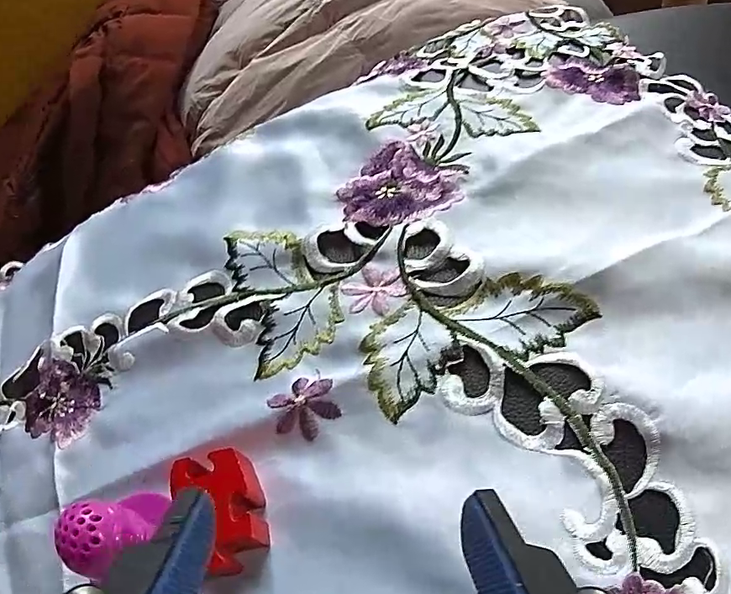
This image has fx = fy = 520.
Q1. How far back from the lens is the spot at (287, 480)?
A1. about 18.5 centimetres

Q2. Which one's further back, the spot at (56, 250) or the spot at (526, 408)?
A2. the spot at (56, 250)

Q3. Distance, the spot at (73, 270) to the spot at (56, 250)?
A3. about 5.3 centimetres

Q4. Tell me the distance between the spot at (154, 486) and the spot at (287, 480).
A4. about 6.3 centimetres

